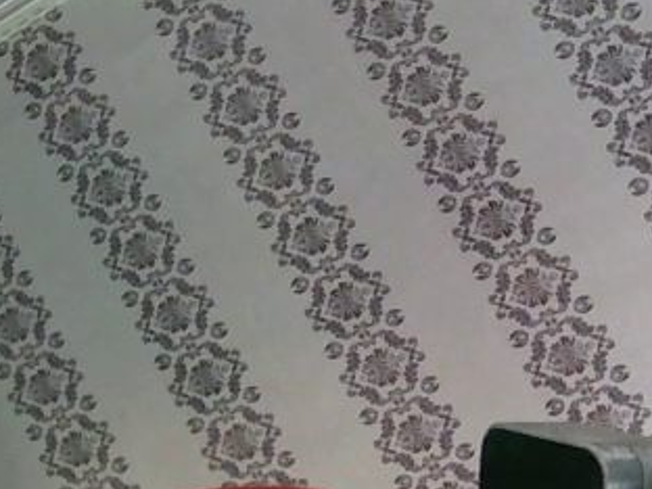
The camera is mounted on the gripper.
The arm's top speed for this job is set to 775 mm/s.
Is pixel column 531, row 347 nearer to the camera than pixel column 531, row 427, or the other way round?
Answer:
pixel column 531, row 427
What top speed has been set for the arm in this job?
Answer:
The arm's top speed is set to 775 mm/s.
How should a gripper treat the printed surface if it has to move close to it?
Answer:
Move slowly and avoid scraping it, so the printed pattern isn't scratched or torn.
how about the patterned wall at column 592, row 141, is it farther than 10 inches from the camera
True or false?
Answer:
true
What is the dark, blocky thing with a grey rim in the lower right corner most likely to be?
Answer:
Probably part of the gripper
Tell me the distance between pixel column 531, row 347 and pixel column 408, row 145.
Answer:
7.3 inches
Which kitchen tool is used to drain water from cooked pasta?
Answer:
A colander
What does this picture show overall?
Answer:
A pale surface with diagonal rows of dark floral medallions, with a dark, grey-edged object at the lower right and a sliver of red at the bottom edge.
